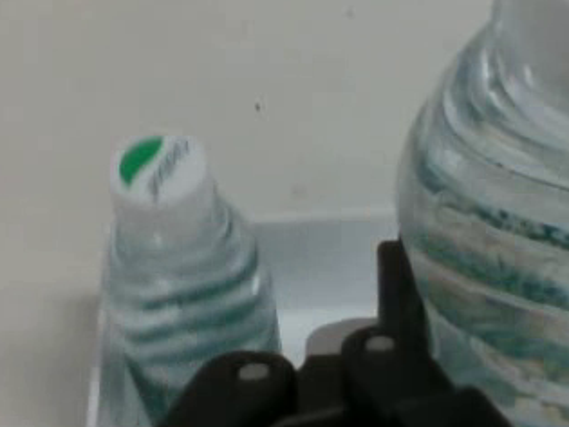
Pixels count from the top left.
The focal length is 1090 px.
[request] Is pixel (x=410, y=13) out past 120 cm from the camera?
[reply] No.
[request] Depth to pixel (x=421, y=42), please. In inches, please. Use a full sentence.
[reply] Relative to the camera, pixel (x=421, y=42) sits at a depth of 25.2 in.
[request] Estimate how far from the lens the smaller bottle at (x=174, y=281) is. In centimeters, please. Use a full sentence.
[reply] The smaller bottle at (x=174, y=281) has a depth from the camera of 36.8 cm.
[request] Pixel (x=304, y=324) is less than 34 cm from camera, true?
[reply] No.
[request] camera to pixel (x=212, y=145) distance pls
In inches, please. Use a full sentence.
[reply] The camera is separated from pixel (x=212, y=145) by 23.6 in.
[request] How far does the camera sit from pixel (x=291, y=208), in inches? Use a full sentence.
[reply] Pixel (x=291, y=208) appears at a camera distance of 22.4 in.
